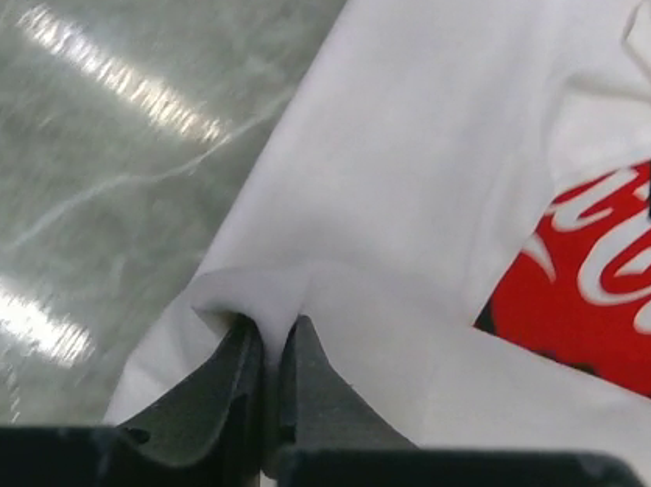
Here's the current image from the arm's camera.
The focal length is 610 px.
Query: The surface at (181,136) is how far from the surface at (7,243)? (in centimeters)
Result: ~6.7 cm
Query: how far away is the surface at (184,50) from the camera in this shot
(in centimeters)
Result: Roughly 20.1 cm from the viewpoint.
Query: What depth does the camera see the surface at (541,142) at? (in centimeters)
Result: I'd say 22.9 cm.
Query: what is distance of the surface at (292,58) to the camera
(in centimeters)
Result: It's 20.9 cm away.
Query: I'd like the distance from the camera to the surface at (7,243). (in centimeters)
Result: About 19.5 cm from the camera.
